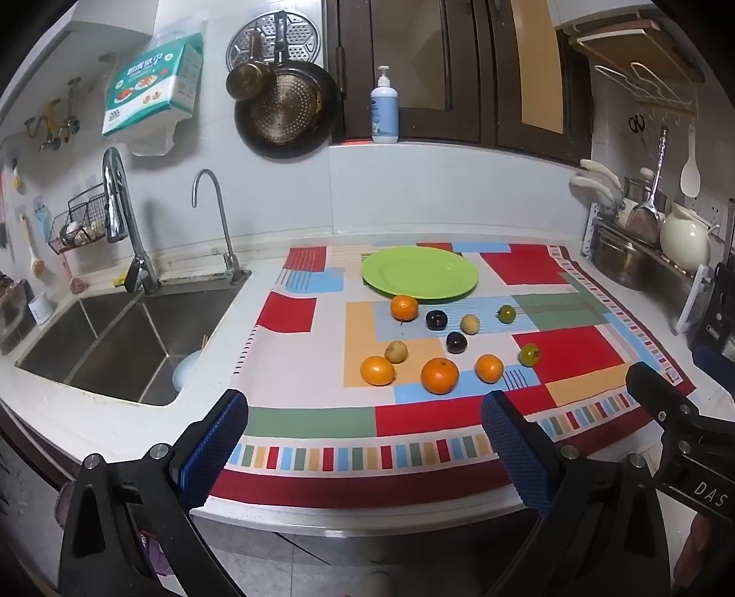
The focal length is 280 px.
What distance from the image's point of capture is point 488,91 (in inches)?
19.13

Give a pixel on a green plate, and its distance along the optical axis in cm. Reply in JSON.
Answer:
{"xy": [421, 275], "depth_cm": 51.9}

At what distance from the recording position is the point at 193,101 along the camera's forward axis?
40.0 centimetres

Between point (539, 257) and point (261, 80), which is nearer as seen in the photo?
point (261, 80)

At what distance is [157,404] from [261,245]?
18.32 inches

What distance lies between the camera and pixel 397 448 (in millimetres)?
240

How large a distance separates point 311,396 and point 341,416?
4.3 cm

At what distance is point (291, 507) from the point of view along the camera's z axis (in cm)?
19.0

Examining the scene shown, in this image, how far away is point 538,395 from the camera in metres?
0.274

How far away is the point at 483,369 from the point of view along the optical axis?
293mm

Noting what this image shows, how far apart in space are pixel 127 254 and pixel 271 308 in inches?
24.29

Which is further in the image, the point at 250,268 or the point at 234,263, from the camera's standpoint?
the point at 250,268

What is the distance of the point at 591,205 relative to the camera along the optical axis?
1.795 ft

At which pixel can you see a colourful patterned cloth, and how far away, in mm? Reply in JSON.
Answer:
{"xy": [414, 413], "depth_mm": 273}

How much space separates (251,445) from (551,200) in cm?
81.1

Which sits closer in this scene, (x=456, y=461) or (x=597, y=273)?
(x=456, y=461)

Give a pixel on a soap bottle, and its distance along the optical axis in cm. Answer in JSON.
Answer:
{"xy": [385, 107], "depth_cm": 47.8}

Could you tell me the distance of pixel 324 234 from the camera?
0.627m

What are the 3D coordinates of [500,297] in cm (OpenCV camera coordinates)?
(23.8, -2.5, 45.5)

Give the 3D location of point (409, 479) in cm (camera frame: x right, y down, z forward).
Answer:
(3.9, 14.6, 21.2)

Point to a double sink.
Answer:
(115,340)
